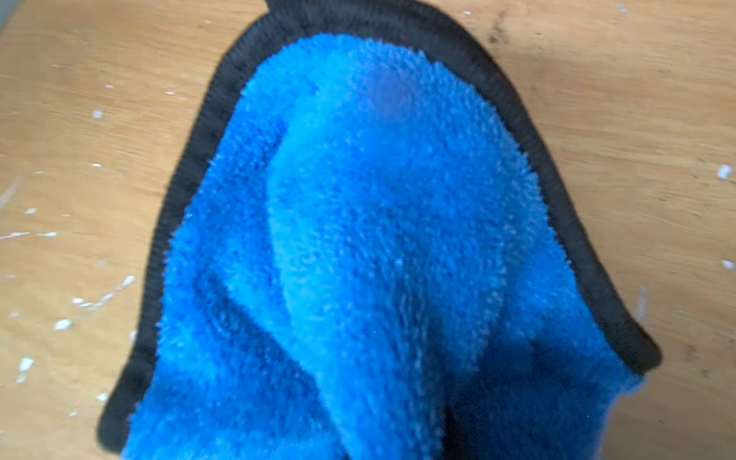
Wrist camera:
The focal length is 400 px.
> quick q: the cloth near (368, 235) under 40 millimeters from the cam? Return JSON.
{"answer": false}
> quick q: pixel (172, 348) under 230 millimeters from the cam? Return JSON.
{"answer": true}
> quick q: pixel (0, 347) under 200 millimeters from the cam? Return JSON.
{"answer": false}
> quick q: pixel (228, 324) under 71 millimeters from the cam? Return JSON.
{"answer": false}
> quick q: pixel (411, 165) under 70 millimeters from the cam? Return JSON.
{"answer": false}
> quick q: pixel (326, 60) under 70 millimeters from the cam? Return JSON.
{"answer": false}
